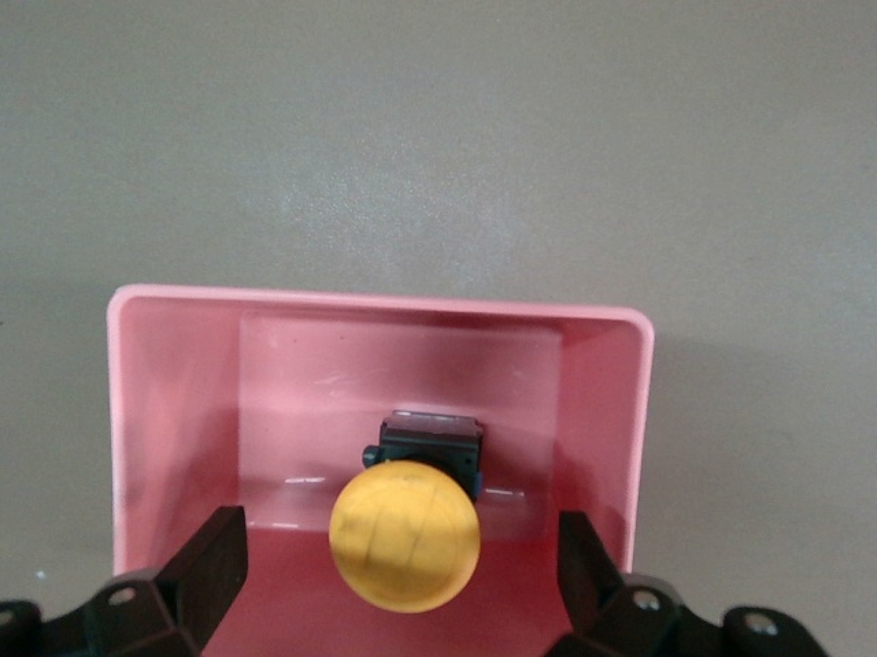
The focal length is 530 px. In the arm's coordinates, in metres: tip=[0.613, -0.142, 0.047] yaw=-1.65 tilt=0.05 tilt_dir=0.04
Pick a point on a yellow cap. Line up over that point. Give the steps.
Yellow cap: at (403, 526)
Spot straight below the gripper: (406, 523)
Offset right in the image: about 0.001 m
Offset up in the image: about 0.014 m
Image right, in the arm's axes = (cos(yaw), sin(yaw)) = (cos(-1.65), sin(-1.65)) = (-0.079, -0.997)
Image up, in the arm's axes = (-sin(yaw), cos(yaw)) = (0.997, -0.079)
Move = offset right * image right + offset up * image up = 0.001 * (-0.079, -0.997) + 0.014 * (0.997, -0.079) = (0.014, -0.002) m
Target = tip + move = (0.613, -0.142) + (0.014, -0.002) = (0.627, -0.144) m
Length of the move = sqrt(0.014^2 + (-0.002)^2) = 0.014 m
Lined up to begin with (within 0.02 m)? 0.014 < 0.02, so yes
